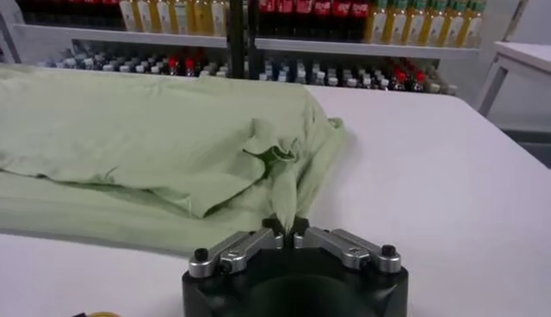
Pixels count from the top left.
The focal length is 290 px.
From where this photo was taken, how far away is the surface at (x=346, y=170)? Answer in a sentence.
The depth is 11.4 inches.
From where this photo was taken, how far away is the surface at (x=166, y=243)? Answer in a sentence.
The depth is 9.5 inches.
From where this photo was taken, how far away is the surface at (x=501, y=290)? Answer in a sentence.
The depth is 7.7 inches.
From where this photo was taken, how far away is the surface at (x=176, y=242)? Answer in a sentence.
The depth is 9.4 inches.
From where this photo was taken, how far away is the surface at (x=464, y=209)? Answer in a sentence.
The depth is 10.0 inches.
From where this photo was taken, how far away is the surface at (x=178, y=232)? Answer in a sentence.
The depth is 9.5 inches.
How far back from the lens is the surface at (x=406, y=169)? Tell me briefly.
Depth: 11.6 inches.
